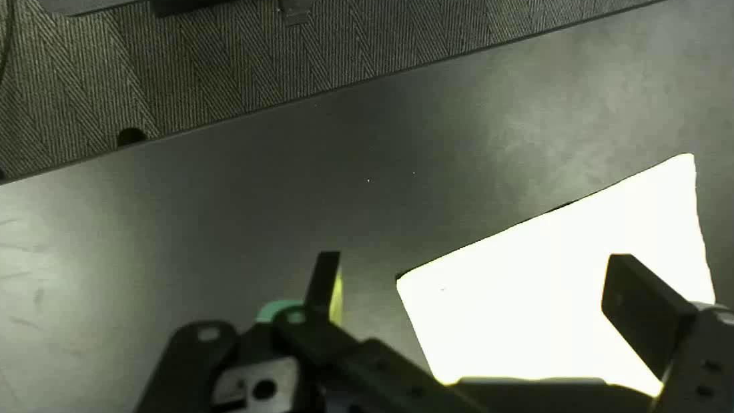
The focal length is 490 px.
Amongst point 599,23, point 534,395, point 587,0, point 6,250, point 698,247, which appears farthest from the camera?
point 587,0

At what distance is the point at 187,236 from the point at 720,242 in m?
0.61

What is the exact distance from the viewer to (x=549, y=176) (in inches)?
20.09

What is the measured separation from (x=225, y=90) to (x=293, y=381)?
1.05m

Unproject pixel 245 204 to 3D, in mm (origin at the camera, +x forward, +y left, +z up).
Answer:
(456, 112, 2)

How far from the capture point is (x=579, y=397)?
0.09 m

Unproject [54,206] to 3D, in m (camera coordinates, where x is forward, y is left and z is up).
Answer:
(0.420, 0.262, 0.000)

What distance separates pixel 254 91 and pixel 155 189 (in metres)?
0.70

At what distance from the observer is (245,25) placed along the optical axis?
41.44 inches

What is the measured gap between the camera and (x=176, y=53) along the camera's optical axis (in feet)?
3.42

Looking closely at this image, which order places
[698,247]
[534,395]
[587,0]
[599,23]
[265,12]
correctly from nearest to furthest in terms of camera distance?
[534,395]
[599,23]
[698,247]
[265,12]
[587,0]

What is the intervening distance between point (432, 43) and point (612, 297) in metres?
1.08

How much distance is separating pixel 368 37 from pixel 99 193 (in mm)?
815

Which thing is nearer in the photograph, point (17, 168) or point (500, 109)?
point (500, 109)

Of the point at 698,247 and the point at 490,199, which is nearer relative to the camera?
the point at 490,199

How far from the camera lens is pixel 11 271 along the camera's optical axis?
1.397 feet

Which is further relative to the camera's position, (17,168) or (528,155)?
(17,168)

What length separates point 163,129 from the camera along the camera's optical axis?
3.545 feet

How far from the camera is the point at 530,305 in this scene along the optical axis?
0.55 m

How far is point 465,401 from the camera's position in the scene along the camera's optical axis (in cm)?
7.9

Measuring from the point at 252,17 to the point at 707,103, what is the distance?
2.828ft

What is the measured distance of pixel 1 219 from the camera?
0.41 metres

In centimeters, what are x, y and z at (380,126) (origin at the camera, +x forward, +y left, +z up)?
(46.2, -1.3, 7.6)
